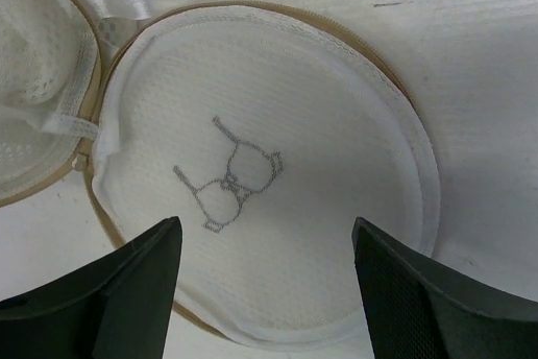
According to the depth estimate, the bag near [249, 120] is one hundred seventy-two millimetres from the camera.
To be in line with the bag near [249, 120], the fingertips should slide six millimetres to the left.
